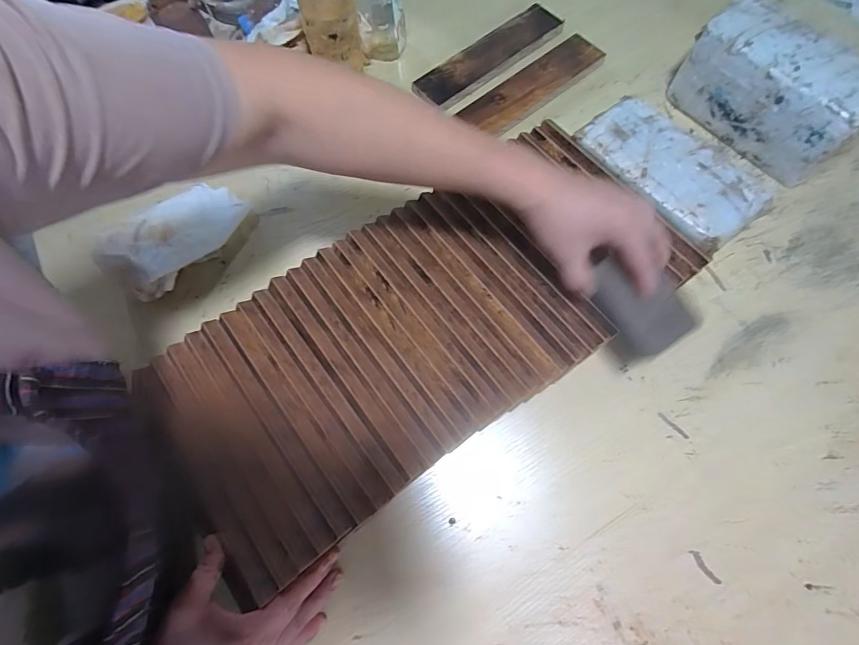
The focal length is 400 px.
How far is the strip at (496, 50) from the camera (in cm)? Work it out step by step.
Edge pixels: (423, 98), (554, 15)
Actual span ≈ 22.5 cm
Apparent span = √((554 - 423)² + (98 - 15)²) = 155 px
Distance from the camera = focal length × actual span / apparent span = 400 × 22.5 / 155 = 58.1 cm
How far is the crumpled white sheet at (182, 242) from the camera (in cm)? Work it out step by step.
Edge pixels: (120, 279), (228, 190)
Actual span ≈ 17.0 cm
Apparent span = √((228 - 120)² + (279 - 190)²) = 140 px
Distance from the camera = focal length × actual span / apparent span = 400 × 17.0 / 140 = 48.6 cm
